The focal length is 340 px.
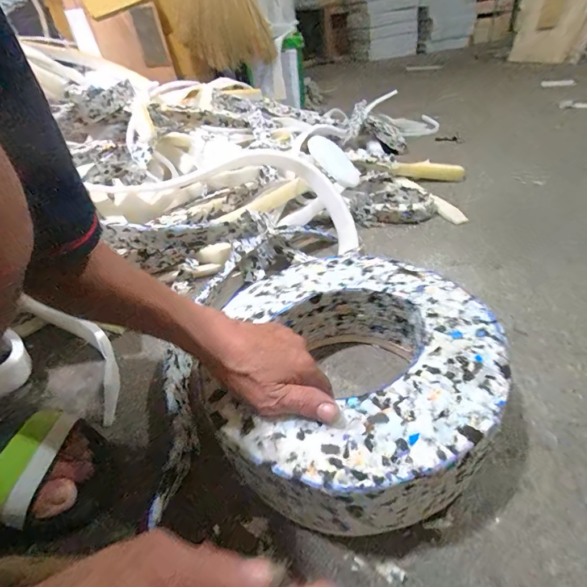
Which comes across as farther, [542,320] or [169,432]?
[542,320]

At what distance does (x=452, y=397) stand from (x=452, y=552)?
0.13 m

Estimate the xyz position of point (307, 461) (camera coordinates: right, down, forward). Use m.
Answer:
(0.011, 0.127, 0.258)

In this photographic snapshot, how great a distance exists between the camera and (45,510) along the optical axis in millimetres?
315

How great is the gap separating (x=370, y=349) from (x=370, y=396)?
173 mm

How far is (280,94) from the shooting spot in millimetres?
1347

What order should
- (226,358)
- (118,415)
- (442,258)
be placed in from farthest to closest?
(442,258) → (118,415) → (226,358)

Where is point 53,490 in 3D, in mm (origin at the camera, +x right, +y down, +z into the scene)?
(-230, 188, 326)

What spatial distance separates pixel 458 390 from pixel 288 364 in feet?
0.48

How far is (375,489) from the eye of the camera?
0.24 m

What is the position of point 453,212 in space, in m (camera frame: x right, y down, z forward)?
(0.352, -0.178, 0.751)

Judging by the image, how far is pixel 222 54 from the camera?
1207 mm

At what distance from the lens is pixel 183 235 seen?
0.58m

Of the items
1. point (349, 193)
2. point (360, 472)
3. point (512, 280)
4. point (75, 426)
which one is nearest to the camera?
point (360, 472)

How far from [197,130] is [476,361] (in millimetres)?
849

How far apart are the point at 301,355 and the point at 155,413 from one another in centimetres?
22.7

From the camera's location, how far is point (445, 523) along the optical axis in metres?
0.28

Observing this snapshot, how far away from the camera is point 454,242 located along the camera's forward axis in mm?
704

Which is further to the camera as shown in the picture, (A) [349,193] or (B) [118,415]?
(A) [349,193]

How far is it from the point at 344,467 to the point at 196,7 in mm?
1428

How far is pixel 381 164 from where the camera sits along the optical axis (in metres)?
0.91

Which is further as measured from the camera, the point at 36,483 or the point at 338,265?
the point at 338,265

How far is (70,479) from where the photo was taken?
33.7 centimetres
